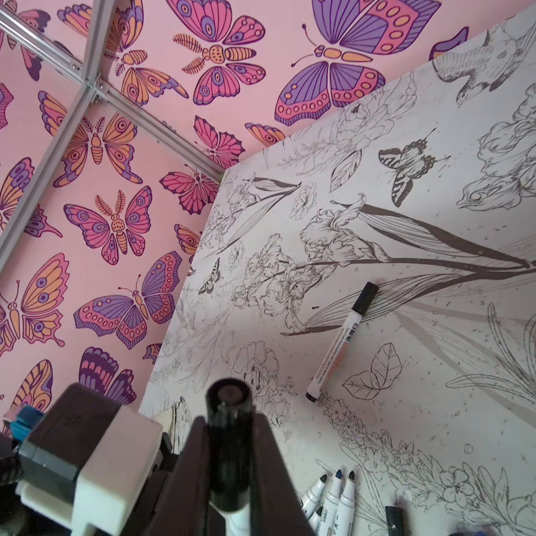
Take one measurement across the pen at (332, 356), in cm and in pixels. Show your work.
Physical size ≈ 13.6 cm
Endpoints: (309, 399), (373, 284)
Size in pixels = √((373 − 309)² + (399 − 284)²) = 132 px
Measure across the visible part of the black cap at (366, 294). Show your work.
Physical size ≈ 3.3 cm
Endpoints: (357, 312), (373, 284)
Size in pixels = √((373 − 357)² + (312 − 284)²) = 32 px
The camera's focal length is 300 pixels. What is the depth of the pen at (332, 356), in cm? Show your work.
Depth = focal length × physical size ÷ size in pixels = 300 × 13.6 ÷ 132 = 30.9 cm
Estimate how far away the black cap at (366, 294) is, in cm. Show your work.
Depth = focal length × physical size ÷ size in pixels = 300 × 3.3 ÷ 32 = 30.9 cm
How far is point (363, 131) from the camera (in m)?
0.446
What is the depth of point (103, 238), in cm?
74.0
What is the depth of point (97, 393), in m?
0.131
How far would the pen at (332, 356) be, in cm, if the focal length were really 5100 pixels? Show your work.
Depth = focal length × physical size ÷ size in pixels = 5100 × 13.6 ÷ 132 = 525.5 cm
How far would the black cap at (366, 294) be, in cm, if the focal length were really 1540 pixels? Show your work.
Depth = focal length × physical size ÷ size in pixels = 1540 × 3.3 ÷ 32 = 158.8 cm
